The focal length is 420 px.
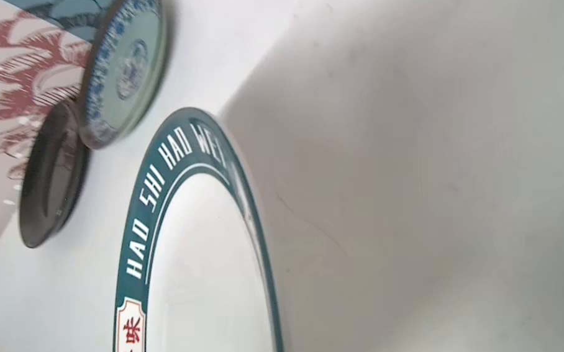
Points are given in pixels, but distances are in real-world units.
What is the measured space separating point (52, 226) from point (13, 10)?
19.7 centimetres

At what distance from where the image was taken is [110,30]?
1.389 ft

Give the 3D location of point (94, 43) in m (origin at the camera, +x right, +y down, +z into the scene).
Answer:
(-0.192, -0.128, 0.431)

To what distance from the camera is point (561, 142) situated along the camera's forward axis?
0.462 ft

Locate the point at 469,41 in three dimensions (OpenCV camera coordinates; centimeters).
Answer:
(7.8, -5.3, 17.1)

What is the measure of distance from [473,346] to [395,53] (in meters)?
0.12

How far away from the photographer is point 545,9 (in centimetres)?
15.2

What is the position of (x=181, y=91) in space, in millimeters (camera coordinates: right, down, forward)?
(-77, -62, 325)

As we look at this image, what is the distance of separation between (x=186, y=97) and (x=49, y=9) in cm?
20.0

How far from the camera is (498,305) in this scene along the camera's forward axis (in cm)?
14.5

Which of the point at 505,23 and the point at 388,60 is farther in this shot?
the point at 388,60

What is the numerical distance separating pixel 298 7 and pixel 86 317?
29.0cm

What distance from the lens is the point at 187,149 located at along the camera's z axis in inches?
7.09

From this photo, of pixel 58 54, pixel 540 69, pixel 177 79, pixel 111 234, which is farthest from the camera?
pixel 58 54

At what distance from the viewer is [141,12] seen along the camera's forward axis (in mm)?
394

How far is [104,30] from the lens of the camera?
16.74 inches

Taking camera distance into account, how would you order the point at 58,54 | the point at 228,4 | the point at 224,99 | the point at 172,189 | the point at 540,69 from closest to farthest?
the point at 540,69 → the point at 172,189 → the point at 224,99 → the point at 228,4 → the point at 58,54

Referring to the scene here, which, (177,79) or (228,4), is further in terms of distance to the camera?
(177,79)

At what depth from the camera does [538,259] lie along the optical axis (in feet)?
0.46

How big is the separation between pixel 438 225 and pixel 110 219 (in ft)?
0.95

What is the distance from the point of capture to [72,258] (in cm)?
40.1

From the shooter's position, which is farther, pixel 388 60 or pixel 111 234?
pixel 111 234

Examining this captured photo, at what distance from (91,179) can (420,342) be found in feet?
1.15
